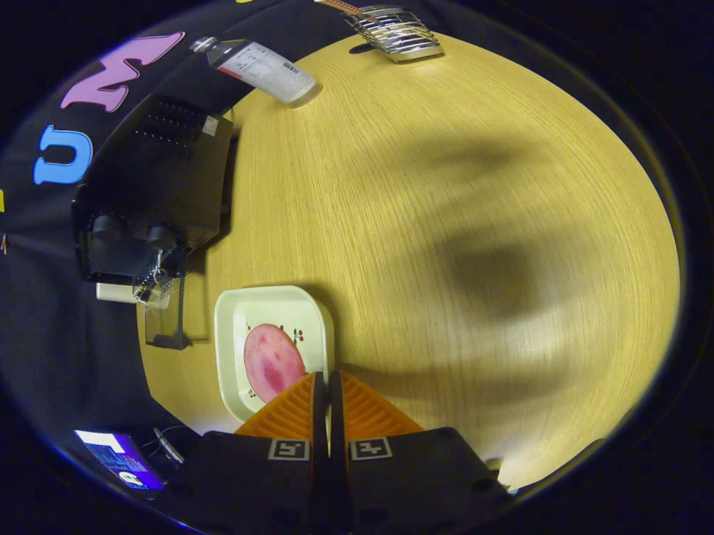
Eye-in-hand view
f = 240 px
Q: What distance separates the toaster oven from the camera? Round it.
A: 17 cm.
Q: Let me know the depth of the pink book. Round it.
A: Pink book not found.
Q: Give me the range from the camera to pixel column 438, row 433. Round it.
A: 6 cm.
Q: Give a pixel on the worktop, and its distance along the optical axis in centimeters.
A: column 439, row 193, 15 cm
